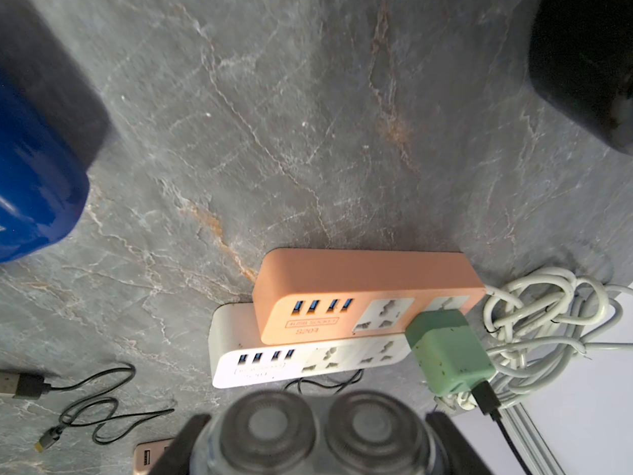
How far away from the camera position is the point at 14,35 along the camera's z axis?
0.097 metres

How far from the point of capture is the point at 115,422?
28.5cm

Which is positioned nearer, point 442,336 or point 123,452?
point 442,336

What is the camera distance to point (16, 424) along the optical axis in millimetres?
243

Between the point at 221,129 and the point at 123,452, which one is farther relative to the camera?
the point at 123,452

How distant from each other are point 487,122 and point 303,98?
0.101m

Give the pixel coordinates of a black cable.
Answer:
(516,459)

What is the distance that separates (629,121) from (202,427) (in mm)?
171

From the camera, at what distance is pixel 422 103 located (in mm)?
157

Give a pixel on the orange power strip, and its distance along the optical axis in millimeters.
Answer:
(365,279), 201 millimeters

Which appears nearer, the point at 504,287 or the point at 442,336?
the point at 442,336

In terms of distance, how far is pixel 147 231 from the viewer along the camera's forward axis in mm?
160

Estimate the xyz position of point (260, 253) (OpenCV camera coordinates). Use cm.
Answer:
(-3.2, 0.9, 19.3)

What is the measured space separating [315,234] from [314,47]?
3.72 inches

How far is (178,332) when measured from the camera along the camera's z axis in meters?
0.222

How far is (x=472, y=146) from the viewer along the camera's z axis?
0.608ft

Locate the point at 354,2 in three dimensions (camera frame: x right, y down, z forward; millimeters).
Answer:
(13, -77, 120)

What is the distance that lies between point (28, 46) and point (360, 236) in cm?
16.6

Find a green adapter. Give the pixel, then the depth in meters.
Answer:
(448,353), 0.220 meters

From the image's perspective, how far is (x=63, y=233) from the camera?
116mm
